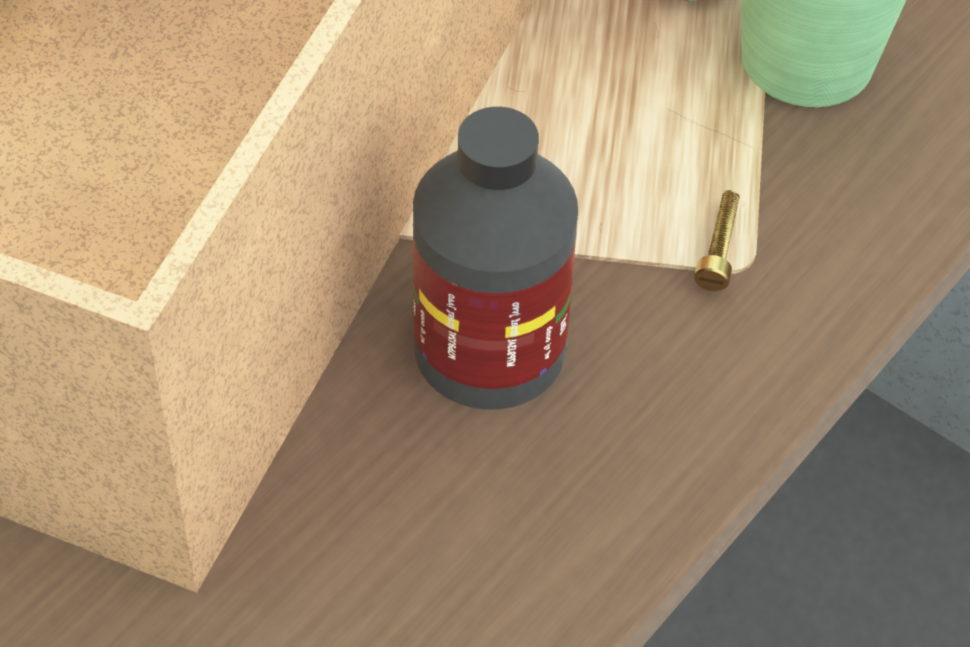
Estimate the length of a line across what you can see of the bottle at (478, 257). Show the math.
Actual span ≈ 6.2 cm
Edges: (413, 257), (574, 257)
Span in the image = 574 − 413 = 161 px
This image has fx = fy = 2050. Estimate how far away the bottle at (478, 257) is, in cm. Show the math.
Depth = focal length × actual span / span in the image = 2050 × 6.2 / 161 = 78.9 cm
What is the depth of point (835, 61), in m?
0.916
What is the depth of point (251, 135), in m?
0.705
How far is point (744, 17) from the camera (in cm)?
93.1
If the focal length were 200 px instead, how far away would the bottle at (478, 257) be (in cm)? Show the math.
Depth = focal length × actual span / span in the image = 200 × 6.2 / 161 = 7.7 cm
